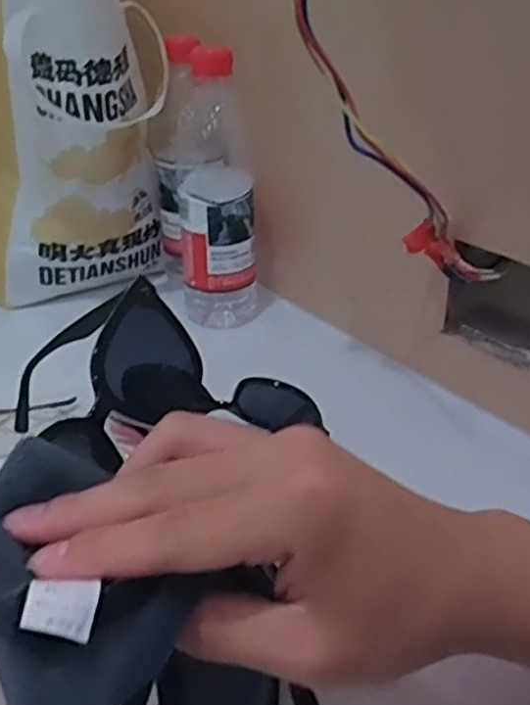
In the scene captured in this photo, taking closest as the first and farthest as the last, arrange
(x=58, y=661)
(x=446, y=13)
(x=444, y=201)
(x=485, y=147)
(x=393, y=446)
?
(x=58, y=661) → (x=446, y=13) → (x=485, y=147) → (x=444, y=201) → (x=393, y=446)

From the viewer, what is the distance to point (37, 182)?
0.598m

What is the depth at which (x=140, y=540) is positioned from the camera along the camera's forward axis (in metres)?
0.222

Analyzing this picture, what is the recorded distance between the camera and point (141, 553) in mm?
220

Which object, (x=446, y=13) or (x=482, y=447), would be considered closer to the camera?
(x=446, y=13)

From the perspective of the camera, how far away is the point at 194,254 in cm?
57.6

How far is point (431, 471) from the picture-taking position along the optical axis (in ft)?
1.615

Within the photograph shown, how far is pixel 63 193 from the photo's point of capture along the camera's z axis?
0.589 m

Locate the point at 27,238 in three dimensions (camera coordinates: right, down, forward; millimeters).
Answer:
(-209, -101, 618)

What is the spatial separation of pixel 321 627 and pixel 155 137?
53.3cm

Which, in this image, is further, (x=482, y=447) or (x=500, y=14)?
(x=482, y=447)

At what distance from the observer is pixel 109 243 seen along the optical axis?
634mm

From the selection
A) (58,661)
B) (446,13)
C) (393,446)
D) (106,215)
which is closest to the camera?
(58,661)

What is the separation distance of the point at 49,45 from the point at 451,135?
32.5cm

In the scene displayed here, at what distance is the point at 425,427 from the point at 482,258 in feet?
0.427

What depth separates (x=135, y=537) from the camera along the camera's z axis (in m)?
0.223

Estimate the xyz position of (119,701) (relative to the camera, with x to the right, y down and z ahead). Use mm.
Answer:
(-41, 98, 202)

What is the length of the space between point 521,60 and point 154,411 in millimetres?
306

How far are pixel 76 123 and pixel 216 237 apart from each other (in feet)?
0.463

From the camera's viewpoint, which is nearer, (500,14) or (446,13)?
(500,14)

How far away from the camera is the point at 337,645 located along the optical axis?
0.726 ft

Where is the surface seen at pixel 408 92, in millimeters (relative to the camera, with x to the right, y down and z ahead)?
(85, -154, 401)

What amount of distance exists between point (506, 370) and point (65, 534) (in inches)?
13.10
